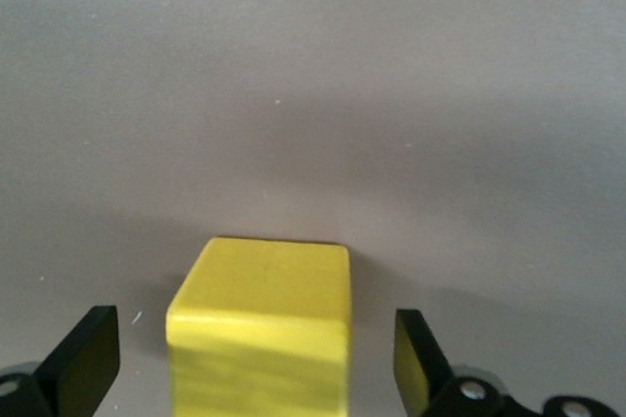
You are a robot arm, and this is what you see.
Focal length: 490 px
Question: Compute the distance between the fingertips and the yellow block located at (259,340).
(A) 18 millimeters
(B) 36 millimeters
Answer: (B) 36 millimeters

